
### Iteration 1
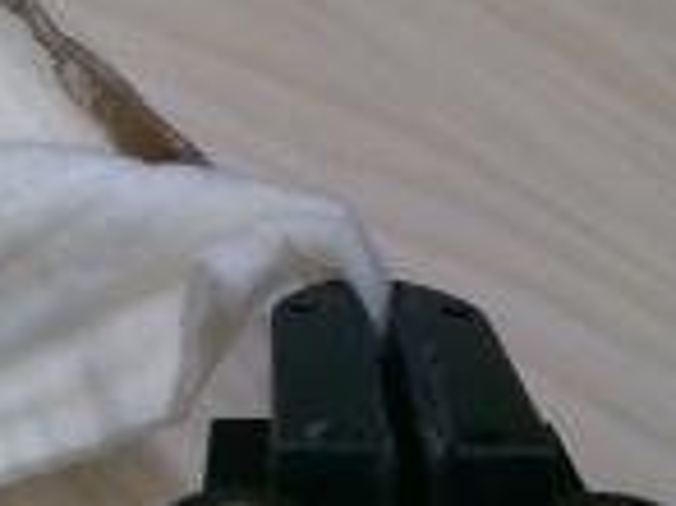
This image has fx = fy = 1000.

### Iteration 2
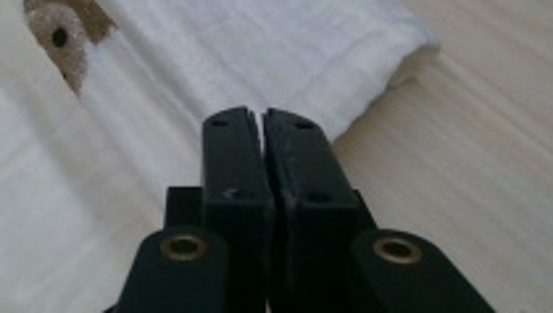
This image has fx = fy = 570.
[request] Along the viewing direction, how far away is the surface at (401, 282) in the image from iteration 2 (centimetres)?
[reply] 6.6

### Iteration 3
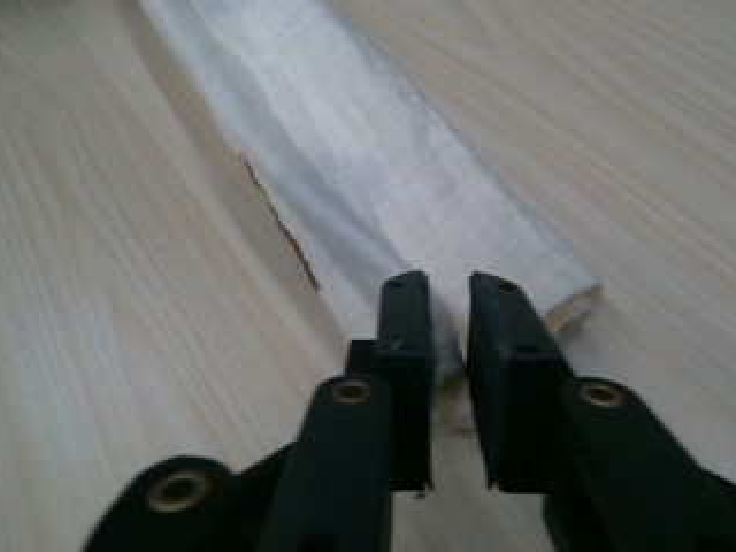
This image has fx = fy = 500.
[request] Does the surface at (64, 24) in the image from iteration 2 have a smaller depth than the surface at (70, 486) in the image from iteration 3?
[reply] no
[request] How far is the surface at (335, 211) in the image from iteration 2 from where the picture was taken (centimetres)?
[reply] 7.5
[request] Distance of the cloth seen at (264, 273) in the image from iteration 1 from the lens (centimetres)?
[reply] 12.8
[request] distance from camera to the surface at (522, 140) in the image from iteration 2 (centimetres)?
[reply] 17.4
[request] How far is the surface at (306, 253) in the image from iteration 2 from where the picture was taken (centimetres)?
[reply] 7.6
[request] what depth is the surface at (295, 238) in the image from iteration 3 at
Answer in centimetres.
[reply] 15.7
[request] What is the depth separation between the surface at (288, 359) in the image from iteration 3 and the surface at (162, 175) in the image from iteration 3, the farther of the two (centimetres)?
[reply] 4.1
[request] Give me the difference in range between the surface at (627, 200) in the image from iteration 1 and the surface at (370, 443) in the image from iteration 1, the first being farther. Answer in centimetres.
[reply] 14.2
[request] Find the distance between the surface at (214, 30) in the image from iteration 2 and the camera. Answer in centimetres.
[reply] 16.4
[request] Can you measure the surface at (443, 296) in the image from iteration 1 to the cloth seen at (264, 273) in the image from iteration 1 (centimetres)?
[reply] 3.4
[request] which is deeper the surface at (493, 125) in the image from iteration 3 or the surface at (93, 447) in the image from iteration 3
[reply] surface at (493, 125) in the image from iteration 3
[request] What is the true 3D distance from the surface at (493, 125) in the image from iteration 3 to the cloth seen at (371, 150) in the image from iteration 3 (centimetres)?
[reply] 5.4
